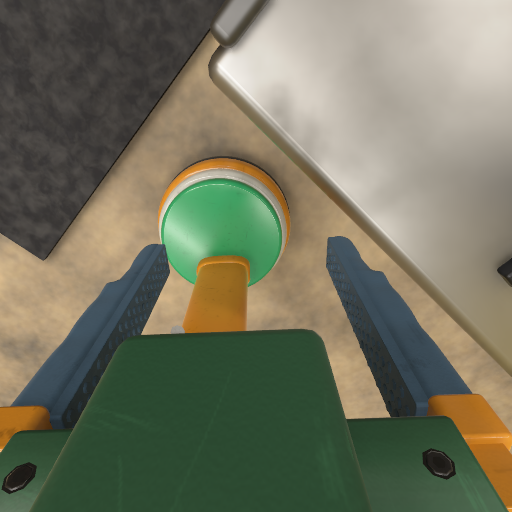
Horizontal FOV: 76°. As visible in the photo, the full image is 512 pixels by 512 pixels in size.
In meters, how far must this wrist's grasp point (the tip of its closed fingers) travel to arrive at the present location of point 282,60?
0.18

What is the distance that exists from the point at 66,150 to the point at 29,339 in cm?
83.0

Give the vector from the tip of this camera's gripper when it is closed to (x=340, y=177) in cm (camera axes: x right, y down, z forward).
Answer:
(8.1, -7.0, 12.8)

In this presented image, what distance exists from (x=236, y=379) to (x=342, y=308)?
1.31 metres

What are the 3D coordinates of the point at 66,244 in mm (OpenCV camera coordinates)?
(-673, -41, 1167)

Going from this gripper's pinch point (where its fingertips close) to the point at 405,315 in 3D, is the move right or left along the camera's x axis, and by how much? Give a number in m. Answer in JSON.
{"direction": "right", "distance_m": 0.052}

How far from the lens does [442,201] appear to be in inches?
12.09

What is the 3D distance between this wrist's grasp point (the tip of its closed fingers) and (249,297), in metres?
1.11

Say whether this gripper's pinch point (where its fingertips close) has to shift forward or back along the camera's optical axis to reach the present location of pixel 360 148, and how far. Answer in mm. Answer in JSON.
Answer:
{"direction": "forward", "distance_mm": 117}

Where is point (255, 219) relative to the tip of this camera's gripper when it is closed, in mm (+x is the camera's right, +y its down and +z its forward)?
(3, -102, 751)

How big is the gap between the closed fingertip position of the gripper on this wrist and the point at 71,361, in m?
0.10

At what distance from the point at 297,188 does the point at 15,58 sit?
0.87 meters

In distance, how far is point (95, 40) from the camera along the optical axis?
2.883 ft

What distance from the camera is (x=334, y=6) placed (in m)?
0.24

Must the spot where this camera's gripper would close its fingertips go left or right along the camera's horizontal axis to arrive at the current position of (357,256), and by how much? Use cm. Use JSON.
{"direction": "right", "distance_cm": 4.9}

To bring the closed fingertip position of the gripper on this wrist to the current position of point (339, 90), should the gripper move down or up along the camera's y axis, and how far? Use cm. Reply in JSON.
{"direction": "up", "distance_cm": 13.4}

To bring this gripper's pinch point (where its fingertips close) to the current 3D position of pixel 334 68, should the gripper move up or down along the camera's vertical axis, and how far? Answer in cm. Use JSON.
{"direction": "up", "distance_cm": 14.7}

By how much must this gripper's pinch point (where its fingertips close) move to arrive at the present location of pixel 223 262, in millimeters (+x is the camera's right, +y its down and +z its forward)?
(-88, 19, 772)

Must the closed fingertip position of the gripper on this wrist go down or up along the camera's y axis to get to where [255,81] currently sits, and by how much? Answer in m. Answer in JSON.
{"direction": "up", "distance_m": 0.139}

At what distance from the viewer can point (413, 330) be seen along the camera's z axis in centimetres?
9.7
